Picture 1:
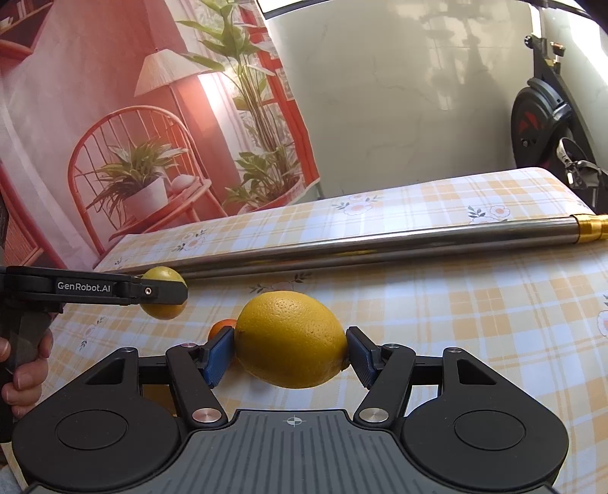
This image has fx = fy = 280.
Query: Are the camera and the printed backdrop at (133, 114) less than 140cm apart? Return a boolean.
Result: true
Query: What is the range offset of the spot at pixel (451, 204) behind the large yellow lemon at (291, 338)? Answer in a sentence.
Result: The spot at pixel (451, 204) sits deeper in the scene than the large yellow lemon at (291, 338), by 18.6cm.
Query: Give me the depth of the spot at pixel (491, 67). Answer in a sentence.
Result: The depth of the spot at pixel (491, 67) is 77.5cm.
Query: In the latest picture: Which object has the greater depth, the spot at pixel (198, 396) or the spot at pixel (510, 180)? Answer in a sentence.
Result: Between the spot at pixel (198, 396) and the spot at pixel (510, 180), the more distant from the lens is the spot at pixel (510, 180).
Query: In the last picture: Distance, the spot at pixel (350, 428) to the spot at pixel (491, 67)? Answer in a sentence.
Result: From the spot at pixel (350, 428) to the spot at pixel (491, 67) it is 144.4cm.
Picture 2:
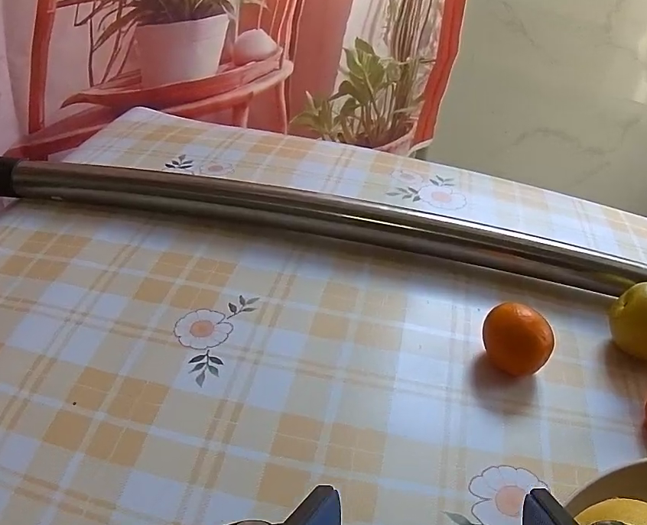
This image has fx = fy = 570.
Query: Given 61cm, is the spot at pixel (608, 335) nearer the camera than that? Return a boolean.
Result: true
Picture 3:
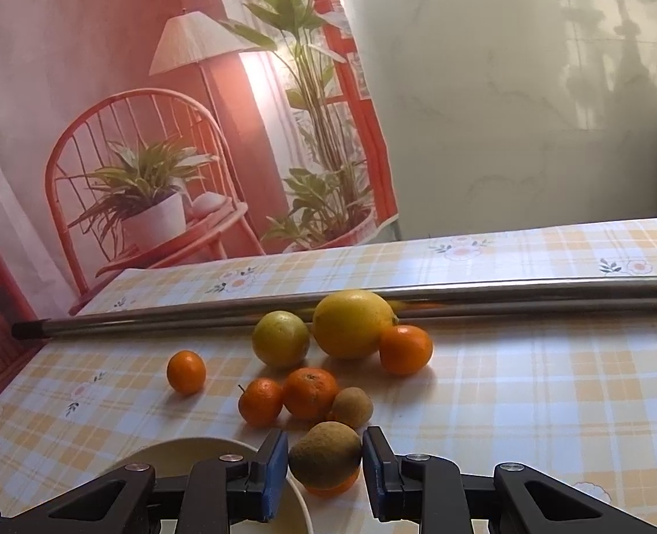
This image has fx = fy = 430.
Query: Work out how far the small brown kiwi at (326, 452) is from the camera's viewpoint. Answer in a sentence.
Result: The small brown kiwi at (326, 452) has a depth from the camera of 12.9cm.
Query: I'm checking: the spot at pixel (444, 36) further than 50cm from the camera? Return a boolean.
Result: true
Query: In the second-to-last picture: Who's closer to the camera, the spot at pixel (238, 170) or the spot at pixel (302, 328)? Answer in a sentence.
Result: Looking at the spot at pixel (238, 170) and the spot at pixel (302, 328), the camera sits closer to the spot at pixel (302, 328).
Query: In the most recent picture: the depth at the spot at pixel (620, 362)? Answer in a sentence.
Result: In camera coordinates, the spot at pixel (620, 362) has a depth of 24.5cm.
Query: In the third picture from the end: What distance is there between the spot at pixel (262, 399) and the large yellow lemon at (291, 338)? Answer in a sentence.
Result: The large yellow lemon at (291, 338) lies at a distance from the spot at pixel (262, 399) of about 10.9cm.
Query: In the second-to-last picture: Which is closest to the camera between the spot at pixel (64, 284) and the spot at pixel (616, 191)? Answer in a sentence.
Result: Comparing the spot at pixel (64, 284) with the spot at pixel (616, 191), the nearer to the camera is the spot at pixel (64, 284).
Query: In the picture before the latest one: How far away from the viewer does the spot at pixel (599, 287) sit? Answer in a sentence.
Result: The distance between the camera and the spot at pixel (599, 287) comes out to 34.0cm.
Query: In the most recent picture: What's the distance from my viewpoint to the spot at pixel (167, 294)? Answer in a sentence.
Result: The camera is separated from the spot at pixel (167, 294) by 55.9cm.
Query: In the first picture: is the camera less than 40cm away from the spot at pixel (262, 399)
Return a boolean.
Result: true
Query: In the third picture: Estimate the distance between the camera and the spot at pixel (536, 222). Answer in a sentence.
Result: From where the picture was taken, the spot at pixel (536, 222) is about 134.1cm away.
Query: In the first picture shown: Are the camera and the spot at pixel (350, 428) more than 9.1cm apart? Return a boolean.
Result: false
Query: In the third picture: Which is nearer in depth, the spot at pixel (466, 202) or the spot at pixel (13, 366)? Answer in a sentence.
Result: Of the spot at pixel (466, 202) and the spot at pixel (13, 366), the lower depth value goes to the spot at pixel (13, 366).
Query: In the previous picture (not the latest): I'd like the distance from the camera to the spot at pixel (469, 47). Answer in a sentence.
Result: Seen from the camera, the spot at pixel (469, 47) lies at a depth of 127.4cm.
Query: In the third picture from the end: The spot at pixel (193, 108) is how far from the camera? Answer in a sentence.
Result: The estimated depth of the spot at pixel (193, 108) from the camera is 74.5cm.
